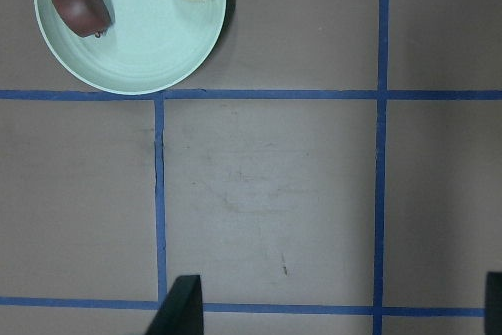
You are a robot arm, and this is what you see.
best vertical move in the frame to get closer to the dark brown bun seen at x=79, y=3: up
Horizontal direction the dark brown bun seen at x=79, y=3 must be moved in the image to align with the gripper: right.
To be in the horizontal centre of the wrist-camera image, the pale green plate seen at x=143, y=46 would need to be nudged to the right.
